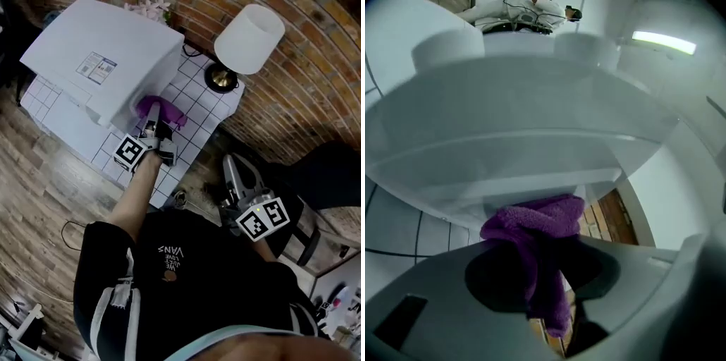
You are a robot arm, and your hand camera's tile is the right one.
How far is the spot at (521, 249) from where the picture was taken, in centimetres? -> 7.4 centimetres
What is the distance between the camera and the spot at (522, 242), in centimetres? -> 7.5 centimetres
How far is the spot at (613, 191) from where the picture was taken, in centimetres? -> 61.4 centimetres
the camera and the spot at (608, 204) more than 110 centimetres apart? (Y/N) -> N
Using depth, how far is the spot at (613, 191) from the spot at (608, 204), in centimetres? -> 11.1 centimetres
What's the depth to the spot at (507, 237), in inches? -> 2.9 inches
